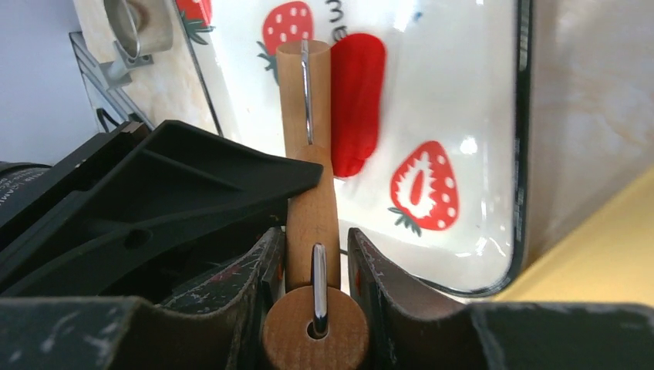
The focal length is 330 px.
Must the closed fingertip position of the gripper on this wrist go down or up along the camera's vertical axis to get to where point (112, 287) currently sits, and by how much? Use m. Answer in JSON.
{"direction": "down", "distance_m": 0.021}

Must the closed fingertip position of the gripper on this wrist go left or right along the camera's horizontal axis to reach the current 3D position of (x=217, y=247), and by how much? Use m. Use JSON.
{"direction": "left", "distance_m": 0.050}

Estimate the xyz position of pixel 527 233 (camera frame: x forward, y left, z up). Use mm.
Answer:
(157, -95, -22)

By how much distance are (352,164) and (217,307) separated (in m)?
0.173

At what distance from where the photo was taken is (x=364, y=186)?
0.235 m

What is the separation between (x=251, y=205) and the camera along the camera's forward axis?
14.2cm

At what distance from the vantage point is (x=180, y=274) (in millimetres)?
155

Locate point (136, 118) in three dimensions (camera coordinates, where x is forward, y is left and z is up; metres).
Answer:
(0.512, 0.296, 0.107)

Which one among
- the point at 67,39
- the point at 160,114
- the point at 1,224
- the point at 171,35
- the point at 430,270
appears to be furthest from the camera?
the point at 67,39

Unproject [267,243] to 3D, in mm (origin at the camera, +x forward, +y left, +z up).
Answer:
(117, 21, -20)

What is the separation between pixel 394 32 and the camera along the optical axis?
0.170 meters

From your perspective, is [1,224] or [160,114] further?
[160,114]

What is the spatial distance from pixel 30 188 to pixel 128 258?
50 mm

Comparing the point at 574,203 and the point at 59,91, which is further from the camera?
the point at 59,91

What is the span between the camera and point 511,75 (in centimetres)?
14.2

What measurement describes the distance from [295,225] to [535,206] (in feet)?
0.387

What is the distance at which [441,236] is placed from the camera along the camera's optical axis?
20.7 centimetres

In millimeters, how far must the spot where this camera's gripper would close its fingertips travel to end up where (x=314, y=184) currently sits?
22

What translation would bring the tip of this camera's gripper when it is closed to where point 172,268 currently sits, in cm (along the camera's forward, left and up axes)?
(0.6, 6.8, -1.8)

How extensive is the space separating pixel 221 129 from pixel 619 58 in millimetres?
284

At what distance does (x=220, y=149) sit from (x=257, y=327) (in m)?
0.096

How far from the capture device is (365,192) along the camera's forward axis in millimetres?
238

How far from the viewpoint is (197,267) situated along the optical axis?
0.159 meters

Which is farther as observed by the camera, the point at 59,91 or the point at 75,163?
the point at 59,91

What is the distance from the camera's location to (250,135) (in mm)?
308

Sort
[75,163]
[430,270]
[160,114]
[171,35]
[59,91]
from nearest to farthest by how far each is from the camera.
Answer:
[75,163] < [430,270] < [171,35] < [160,114] < [59,91]

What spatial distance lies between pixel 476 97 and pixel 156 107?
0.427 metres
